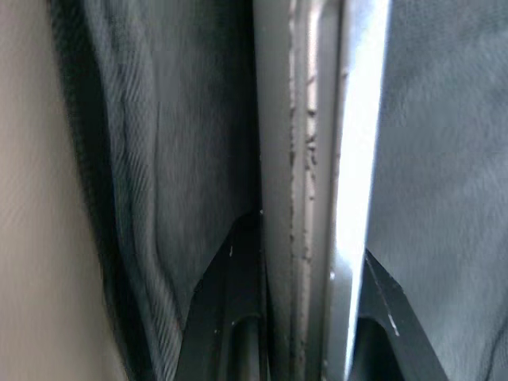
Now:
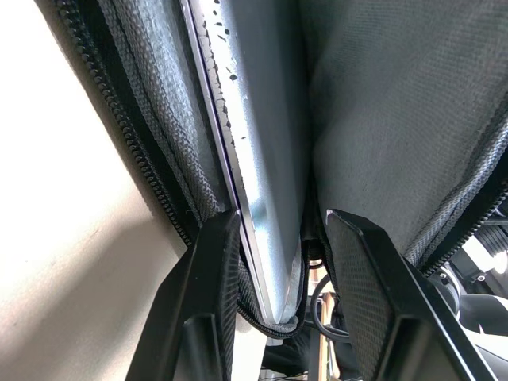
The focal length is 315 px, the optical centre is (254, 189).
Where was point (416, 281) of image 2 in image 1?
on the gripper
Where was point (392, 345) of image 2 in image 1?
on the gripper
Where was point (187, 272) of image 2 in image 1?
on the gripper
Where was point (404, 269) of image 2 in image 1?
on the gripper
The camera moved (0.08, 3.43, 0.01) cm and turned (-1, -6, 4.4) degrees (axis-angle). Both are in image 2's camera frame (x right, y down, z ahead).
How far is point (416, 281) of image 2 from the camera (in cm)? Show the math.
Match in image 1: it moves with the camera, so can't triangulate
Estimated depth ≈ 6.5 cm
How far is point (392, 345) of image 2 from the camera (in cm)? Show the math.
Match in image 1: it moves with the camera, so can't triangulate
Estimated depth ≈ 6.2 cm
